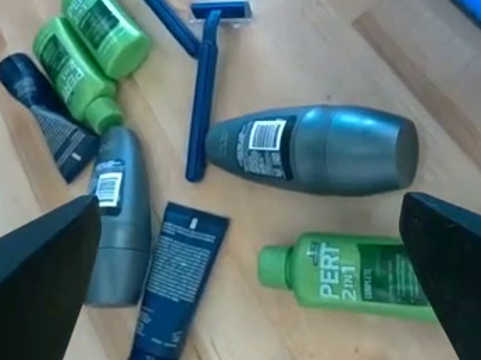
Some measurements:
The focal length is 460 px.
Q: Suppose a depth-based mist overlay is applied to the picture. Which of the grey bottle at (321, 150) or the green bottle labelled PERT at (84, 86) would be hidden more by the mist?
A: The green bottle labelled PERT.
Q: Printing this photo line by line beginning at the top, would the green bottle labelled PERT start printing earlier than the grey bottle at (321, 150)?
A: Yes.
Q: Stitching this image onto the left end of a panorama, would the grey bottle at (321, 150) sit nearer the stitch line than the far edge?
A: Yes.
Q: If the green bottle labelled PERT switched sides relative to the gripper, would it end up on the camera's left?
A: No.
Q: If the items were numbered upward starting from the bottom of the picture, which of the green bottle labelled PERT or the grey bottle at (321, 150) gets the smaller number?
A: The grey bottle.
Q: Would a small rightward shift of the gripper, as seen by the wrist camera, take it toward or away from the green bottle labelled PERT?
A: Away from.
